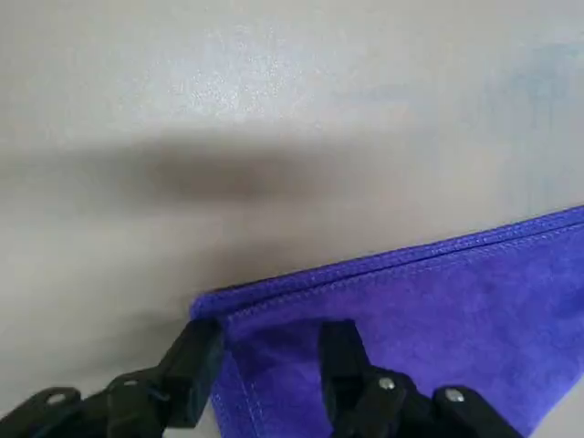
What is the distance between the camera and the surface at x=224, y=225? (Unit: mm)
158 mm, roughly.
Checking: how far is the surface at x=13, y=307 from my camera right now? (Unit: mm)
Close to 153 mm.
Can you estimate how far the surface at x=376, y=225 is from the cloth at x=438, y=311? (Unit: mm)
Roughly 57 mm in a straight line.
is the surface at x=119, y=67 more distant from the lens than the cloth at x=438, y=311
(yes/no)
no
